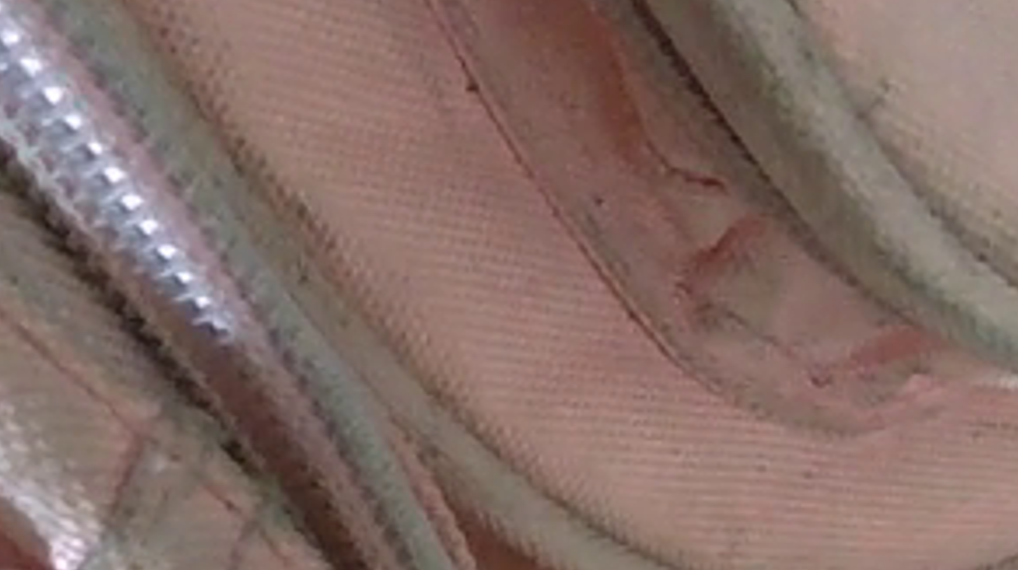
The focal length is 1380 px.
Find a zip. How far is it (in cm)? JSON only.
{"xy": [127, 176], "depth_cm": 7.7}
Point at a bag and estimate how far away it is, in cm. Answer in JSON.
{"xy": [236, 211], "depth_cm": 8.2}
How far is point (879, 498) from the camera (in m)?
0.12
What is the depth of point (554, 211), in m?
0.10
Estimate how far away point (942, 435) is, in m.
0.12
